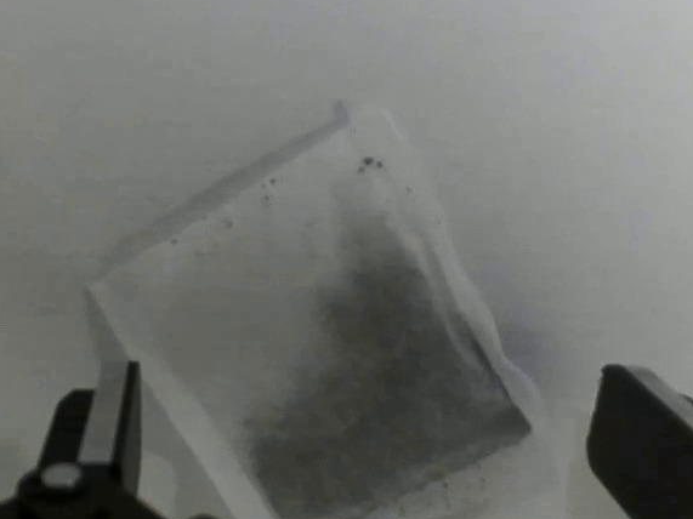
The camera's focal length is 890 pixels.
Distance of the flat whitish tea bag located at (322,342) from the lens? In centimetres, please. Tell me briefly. About 17.3 centimetres.
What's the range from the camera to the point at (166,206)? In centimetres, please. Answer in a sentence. I'd estimate 16.4 centimetres.
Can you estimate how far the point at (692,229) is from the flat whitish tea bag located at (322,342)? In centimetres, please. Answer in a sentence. They're about 7.1 centimetres apart.
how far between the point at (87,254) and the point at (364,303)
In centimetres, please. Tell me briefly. Roughly 5.4 centimetres.
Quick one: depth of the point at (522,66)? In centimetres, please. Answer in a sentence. It's about 16.4 centimetres away.
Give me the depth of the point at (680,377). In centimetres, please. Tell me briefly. 18.2 centimetres from the camera.
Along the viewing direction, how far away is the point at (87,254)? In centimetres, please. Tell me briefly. 16.4 centimetres or so.
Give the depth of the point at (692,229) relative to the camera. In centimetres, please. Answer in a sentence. The camera is 17.5 centimetres from the point at (692,229).
